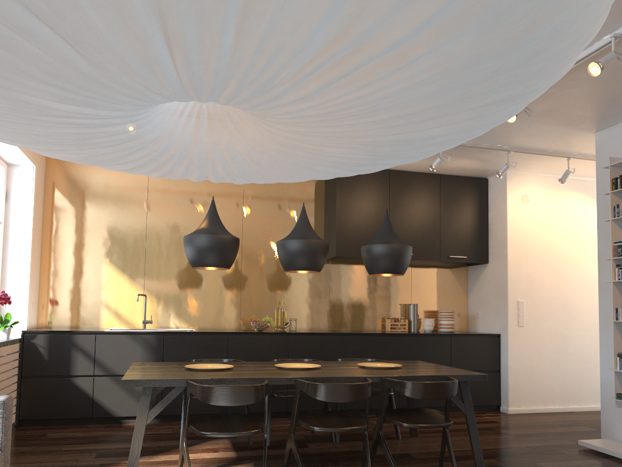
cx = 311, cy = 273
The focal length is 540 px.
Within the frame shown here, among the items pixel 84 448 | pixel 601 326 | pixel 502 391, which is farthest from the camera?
pixel 502 391

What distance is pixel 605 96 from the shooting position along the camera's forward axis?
4113 mm

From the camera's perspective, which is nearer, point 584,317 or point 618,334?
point 618,334

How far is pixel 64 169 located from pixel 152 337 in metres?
2.15

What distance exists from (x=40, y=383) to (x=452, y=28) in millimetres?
5223

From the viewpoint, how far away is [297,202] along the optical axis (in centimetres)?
646

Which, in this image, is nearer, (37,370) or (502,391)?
(37,370)

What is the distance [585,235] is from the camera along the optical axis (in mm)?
6483

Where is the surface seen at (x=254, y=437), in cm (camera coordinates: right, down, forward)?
(-50, 143, 470)

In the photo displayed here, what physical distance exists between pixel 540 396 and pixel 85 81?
6.36 m

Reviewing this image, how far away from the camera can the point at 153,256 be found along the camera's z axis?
5991 mm

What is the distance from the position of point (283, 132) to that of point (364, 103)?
0.24m

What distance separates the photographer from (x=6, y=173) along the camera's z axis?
5.20 metres

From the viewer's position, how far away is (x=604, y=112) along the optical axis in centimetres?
444

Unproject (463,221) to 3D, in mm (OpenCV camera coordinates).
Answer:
(1845, -638, 6486)

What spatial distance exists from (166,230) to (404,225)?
8.97 feet

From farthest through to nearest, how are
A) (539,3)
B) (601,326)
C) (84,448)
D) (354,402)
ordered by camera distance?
(354,402)
(601,326)
(84,448)
(539,3)

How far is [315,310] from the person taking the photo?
6.43 metres

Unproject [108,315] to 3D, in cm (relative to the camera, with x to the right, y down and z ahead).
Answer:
(-220, 46, 583)

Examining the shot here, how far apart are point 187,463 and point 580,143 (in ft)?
15.1

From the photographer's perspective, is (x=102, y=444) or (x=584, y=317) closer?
(x=102, y=444)

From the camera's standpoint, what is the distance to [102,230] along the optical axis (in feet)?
19.3

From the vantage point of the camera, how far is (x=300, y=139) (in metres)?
1.09
